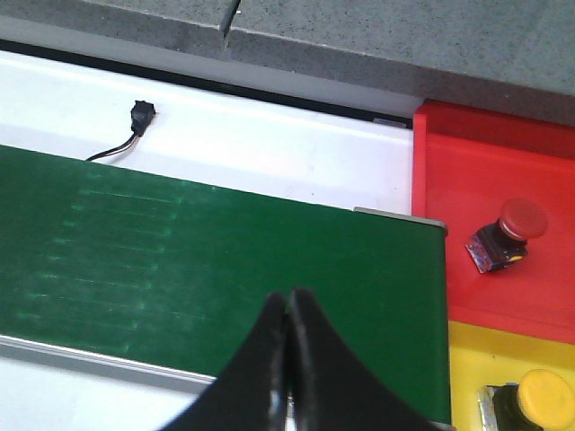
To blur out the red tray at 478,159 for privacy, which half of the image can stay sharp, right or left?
Left
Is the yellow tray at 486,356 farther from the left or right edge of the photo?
Left
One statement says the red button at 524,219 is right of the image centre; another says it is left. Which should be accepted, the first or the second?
The first
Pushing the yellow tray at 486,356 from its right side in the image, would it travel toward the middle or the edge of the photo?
The middle
